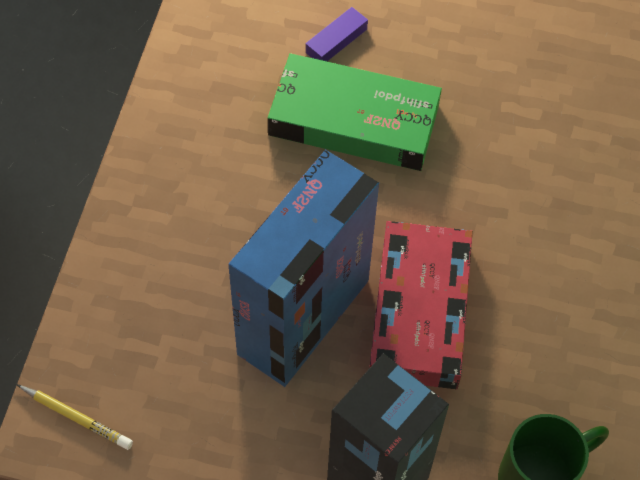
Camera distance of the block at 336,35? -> 157cm
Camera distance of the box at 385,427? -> 115cm
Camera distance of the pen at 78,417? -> 135cm
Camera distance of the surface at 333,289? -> 133cm
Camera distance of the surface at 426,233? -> 143cm
